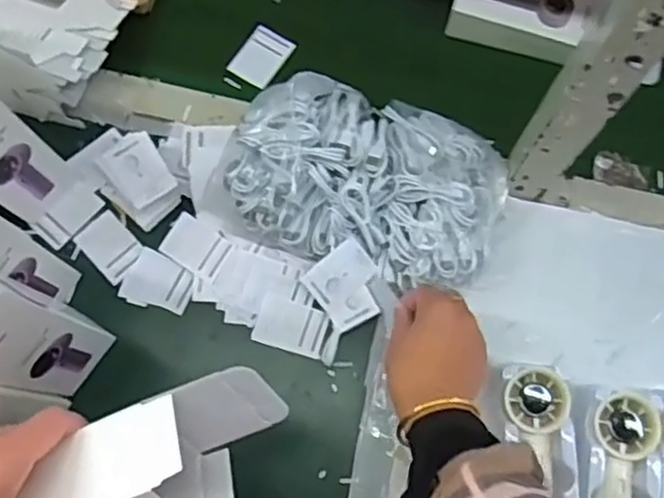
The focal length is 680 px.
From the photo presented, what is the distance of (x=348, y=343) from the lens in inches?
26.14

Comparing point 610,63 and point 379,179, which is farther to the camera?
point 379,179

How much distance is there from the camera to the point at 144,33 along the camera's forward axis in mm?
749

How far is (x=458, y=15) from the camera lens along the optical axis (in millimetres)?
731

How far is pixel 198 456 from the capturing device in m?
0.474

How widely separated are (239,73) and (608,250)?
434 mm

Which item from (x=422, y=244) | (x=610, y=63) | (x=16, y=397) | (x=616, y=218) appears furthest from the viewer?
(x=616, y=218)

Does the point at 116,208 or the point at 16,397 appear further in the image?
the point at 116,208

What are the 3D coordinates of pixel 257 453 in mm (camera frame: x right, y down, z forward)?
(-72, 196, 656)

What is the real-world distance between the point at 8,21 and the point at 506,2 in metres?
0.519

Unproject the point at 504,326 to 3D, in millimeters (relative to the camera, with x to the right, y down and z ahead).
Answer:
(169, 76, 666)

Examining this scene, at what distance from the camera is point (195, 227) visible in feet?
2.228

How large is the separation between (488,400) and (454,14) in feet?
1.344

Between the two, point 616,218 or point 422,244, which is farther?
point 616,218

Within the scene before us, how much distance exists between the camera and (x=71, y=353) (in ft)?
1.963

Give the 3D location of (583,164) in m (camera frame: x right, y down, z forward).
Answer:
(0.267, -0.090, 0.718)

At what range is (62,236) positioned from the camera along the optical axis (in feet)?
2.301

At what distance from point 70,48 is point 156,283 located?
0.838 ft

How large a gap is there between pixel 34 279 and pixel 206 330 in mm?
160

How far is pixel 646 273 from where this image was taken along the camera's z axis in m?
0.685

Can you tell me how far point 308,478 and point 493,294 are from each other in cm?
25.0

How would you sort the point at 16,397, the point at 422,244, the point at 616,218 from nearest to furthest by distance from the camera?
the point at 16,397 → the point at 422,244 → the point at 616,218

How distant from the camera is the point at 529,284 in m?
0.673
